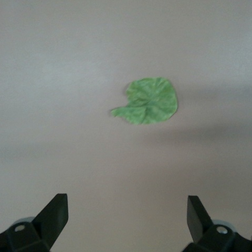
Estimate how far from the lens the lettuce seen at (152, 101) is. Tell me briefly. Roughly 0.450 m from the viewpoint.
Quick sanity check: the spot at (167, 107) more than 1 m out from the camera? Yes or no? no
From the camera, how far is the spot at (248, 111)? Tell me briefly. It's about 0.442 m away.
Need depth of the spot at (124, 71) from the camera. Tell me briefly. Its depth is about 0.446 m.
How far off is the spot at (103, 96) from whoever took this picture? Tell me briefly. 0.459 m, roughly.
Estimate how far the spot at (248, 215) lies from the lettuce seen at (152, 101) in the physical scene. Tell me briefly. It comes to 0.378 m.
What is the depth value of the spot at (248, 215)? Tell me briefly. The spot at (248, 215) sits about 0.488 m away.
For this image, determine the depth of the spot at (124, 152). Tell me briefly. About 0.479 m.
